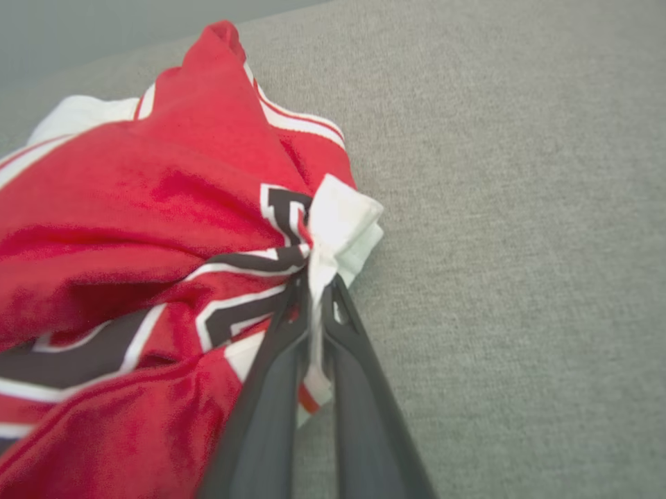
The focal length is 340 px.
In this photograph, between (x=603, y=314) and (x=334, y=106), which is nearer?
(x=603, y=314)

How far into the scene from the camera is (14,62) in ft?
1.58

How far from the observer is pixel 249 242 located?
0.369 ft

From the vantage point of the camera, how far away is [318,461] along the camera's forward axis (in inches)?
4.18

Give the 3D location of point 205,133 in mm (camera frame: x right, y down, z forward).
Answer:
(-49, -45, 127)

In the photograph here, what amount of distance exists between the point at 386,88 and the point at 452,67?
0.134 feet

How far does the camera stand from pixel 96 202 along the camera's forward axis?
107mm

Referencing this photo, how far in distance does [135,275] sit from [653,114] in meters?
0.24

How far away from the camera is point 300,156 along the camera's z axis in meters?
0.14

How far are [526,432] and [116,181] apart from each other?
0.15m

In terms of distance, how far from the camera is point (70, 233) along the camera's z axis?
0.336 ft

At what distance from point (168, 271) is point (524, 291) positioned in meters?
0.12

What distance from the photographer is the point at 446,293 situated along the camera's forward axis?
131mm

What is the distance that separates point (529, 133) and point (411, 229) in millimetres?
80

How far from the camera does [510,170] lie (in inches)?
6.20

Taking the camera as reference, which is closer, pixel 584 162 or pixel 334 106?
pixel 584 162

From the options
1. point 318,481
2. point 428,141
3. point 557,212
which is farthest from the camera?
point 428,141

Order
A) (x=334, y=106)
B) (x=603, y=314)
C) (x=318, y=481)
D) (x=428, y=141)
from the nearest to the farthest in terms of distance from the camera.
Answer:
(x=318, y=481) < (x=603, y=314) < (x=428, y=141) < (x=334, y=106)

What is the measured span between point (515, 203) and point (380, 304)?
7.3cm

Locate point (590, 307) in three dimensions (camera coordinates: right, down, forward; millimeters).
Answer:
(90, 20, 126)

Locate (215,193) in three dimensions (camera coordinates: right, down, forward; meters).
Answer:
(-0.040, -0.019, 0.113)

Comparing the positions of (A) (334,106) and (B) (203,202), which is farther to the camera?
(A) (334,106)

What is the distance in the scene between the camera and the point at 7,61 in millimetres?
481
